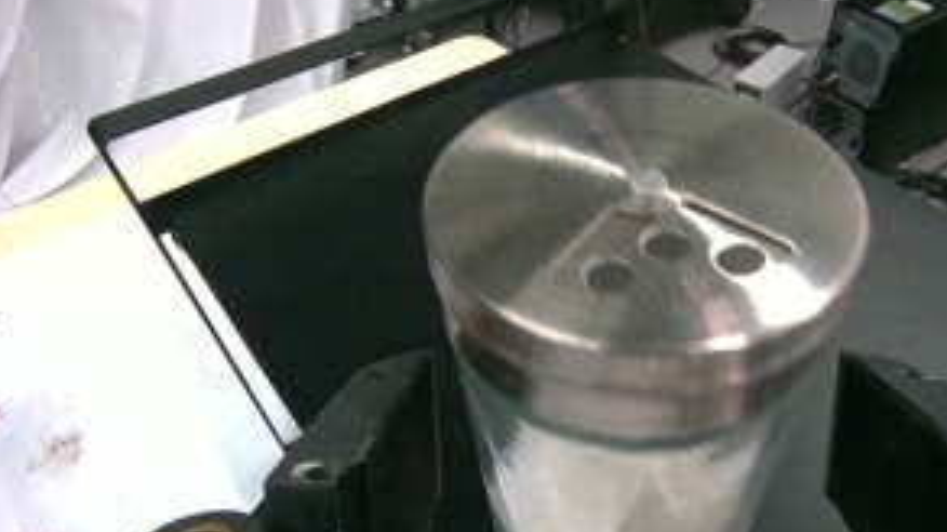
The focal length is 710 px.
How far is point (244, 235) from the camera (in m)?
0.231
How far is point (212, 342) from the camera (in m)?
0.397
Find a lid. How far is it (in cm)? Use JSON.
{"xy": [643, 212], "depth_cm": 7.5}
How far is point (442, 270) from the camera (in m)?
0.072
